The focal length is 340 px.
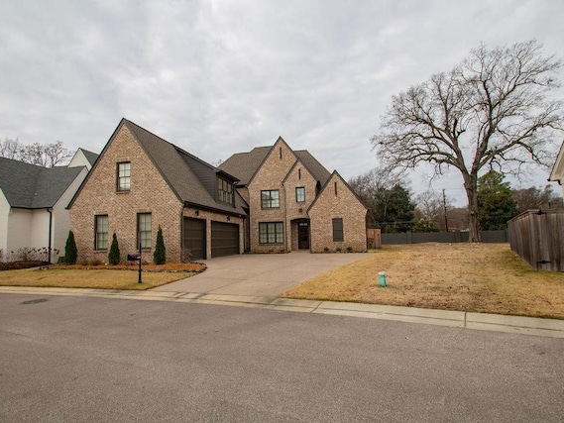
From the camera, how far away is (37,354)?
4.98 meters

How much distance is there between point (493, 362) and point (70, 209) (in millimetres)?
20956

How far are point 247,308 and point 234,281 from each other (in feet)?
12.3

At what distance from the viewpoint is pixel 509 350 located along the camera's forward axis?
188 inches

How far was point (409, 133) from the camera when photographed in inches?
1264

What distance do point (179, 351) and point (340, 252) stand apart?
2109 cm

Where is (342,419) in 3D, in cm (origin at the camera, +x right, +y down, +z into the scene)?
(54, 187, 306)

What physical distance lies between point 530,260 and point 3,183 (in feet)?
90.1

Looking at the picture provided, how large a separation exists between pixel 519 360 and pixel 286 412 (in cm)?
325

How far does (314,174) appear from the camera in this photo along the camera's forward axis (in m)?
29.1

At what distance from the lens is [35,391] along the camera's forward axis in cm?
373

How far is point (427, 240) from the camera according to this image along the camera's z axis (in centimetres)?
3751

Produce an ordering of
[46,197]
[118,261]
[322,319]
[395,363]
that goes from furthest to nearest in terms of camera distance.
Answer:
[46,197]
[118,261]
[322,319]
[395,363]

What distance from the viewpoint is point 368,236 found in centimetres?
2950

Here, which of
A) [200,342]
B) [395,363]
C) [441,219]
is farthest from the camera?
[441,219]

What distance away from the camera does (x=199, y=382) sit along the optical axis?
3875 millimetres

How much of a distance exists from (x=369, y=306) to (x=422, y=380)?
3664 millimetres

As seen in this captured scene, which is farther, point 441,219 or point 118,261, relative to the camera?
point 441,219

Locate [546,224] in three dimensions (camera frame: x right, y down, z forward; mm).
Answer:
(7530, 369, 9752)

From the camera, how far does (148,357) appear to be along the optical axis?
4.77 meters

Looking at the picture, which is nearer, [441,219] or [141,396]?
[141,396]

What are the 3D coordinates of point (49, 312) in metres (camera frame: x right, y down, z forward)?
(-5.49, 2.38, 7.94)

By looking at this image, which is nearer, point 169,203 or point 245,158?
point 169,203
